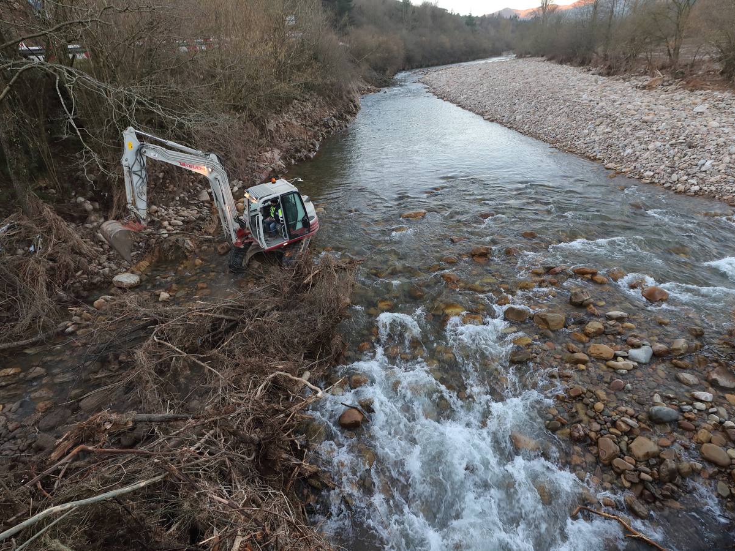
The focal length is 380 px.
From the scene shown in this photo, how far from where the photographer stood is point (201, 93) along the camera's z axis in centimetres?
1255

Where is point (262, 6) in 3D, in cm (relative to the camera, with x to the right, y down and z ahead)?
(-481, -1231, 1718)

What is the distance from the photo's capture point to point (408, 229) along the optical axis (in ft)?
37.0

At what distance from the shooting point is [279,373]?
17.6ft

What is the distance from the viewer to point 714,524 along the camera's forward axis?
4.41 m

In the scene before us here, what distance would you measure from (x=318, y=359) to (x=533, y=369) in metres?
3.69

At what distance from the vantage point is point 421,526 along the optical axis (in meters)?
4.72

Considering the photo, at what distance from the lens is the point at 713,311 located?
7.28 meters

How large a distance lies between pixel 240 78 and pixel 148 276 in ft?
30.6

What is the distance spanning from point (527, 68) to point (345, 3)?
2640 cm

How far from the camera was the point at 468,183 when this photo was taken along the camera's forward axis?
1466 centimetres

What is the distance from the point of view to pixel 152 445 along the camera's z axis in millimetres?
4198

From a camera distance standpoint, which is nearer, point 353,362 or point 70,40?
point 353,362

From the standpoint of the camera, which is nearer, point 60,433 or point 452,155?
point 60,433

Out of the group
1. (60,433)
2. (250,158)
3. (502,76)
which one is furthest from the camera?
(502,76)

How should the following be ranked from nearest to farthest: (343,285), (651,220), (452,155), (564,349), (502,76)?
(564,349) < (343,285) < (651,220) < (452,155) < (502,76)

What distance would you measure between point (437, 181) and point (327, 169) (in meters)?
5.09

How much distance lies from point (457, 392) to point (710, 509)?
3.21 metres

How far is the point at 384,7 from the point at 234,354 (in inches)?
3028

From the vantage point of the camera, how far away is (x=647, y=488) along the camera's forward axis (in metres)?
4.76

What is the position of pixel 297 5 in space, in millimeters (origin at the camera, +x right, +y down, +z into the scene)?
(-3597, -13947, 19396)

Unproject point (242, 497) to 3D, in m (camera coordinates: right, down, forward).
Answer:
(-1.28, 2.27, 3.84)

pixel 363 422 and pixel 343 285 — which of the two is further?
pixel 343 285
